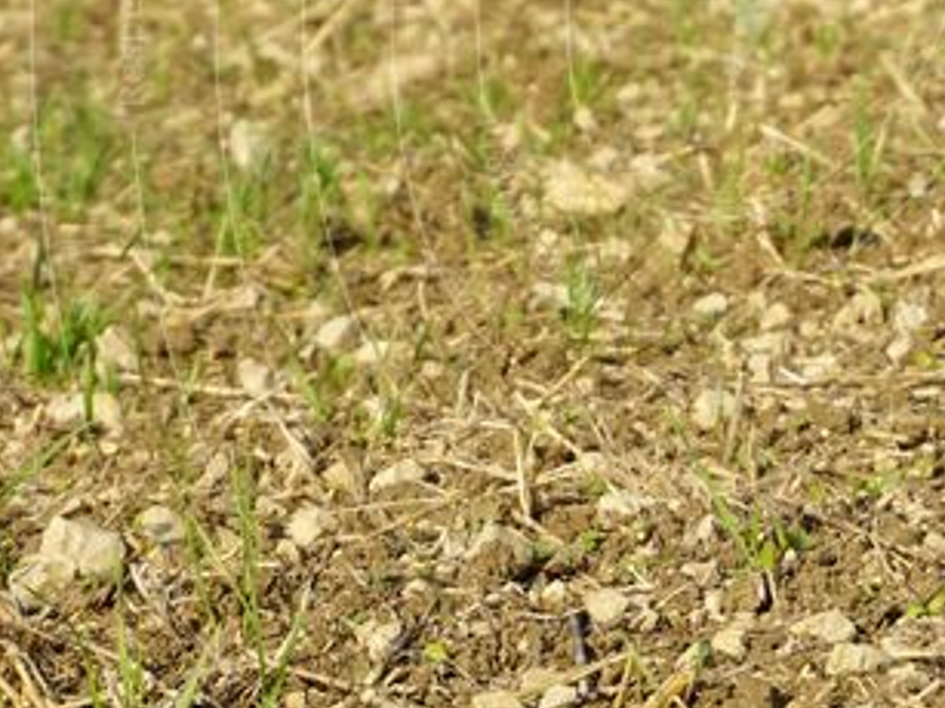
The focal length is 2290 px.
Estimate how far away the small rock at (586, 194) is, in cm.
405.5
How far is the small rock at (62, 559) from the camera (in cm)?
297.7
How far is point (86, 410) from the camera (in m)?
3.44
